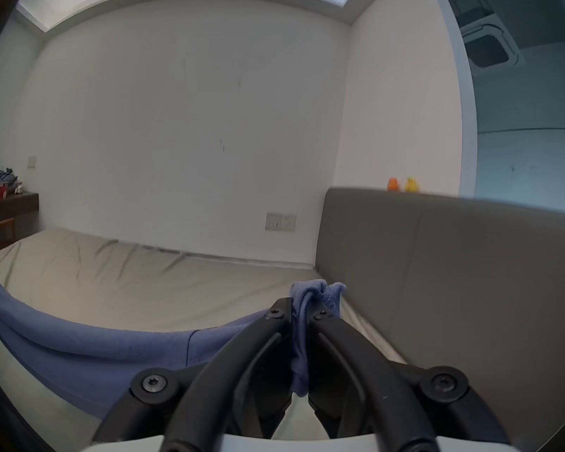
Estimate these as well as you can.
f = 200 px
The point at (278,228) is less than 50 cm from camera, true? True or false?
false
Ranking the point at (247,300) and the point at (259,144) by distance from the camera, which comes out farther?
the point at (259,144)
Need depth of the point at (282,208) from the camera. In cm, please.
114.6 cm
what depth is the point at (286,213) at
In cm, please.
115.6 cm
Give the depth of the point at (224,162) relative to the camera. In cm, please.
103.9 cm
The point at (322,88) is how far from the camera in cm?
103.8 cm
